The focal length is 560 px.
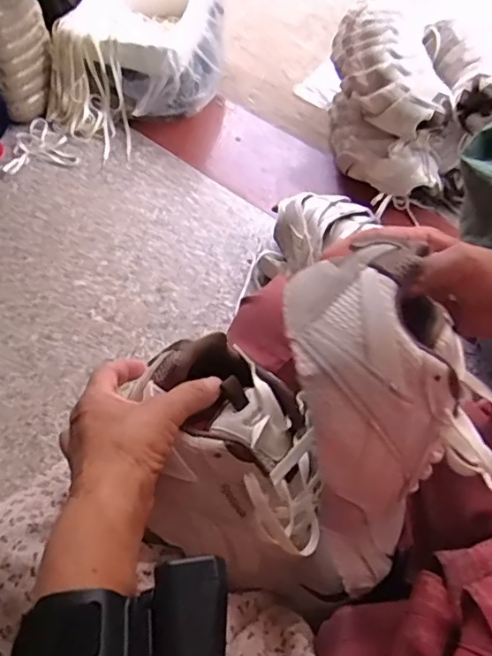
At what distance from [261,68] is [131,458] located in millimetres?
1433

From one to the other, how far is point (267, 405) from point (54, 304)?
0.720 meters

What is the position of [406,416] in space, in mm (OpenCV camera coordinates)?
(89, 48, 300)

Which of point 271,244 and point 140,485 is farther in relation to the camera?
point 271,244

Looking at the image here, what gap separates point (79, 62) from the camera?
1.244m

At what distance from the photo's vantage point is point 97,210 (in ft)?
3.794

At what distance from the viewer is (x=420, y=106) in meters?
0.984

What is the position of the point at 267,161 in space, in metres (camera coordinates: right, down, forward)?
(0.052, -0.362, 1.219)

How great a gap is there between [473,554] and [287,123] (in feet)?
3.918

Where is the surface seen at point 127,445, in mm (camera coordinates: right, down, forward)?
(-63, 64, 314)

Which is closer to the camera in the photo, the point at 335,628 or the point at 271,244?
the point at 335,628

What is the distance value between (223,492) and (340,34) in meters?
1.129

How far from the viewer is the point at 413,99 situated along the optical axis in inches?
39.15

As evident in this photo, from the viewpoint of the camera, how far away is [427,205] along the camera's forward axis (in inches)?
45.27

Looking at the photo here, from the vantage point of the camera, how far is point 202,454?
359 millimetres

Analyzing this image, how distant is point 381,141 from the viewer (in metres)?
1.095

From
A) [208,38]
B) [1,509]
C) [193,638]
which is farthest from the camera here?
[208,38]

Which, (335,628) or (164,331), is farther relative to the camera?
(164,331)

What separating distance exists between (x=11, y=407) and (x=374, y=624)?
2.395 ft

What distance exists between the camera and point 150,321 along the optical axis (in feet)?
3.254

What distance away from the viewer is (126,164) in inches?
48.51

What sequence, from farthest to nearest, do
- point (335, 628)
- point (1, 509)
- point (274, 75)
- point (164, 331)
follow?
point (274, 75) > point (164, 331) > point (1, 509) > point (335, 628)

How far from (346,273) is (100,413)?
16.9 centimetres
